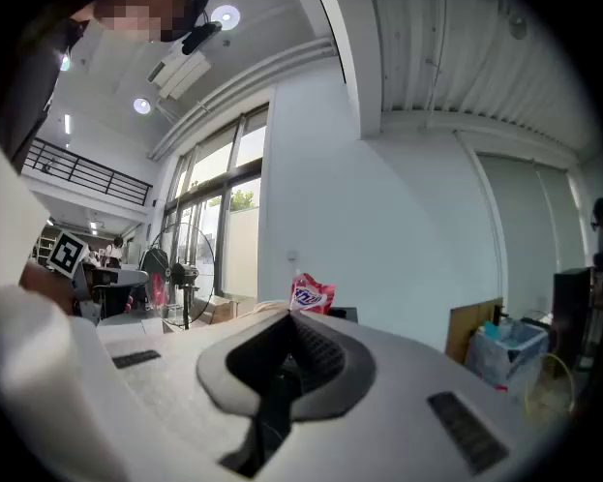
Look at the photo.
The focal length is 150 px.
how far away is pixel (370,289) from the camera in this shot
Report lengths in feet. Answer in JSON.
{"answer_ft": 3.5}
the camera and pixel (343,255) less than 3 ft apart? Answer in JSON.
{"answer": false}
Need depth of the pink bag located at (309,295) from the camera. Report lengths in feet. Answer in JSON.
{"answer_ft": 2.0}
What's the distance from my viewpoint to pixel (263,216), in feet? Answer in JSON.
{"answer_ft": 5.0}
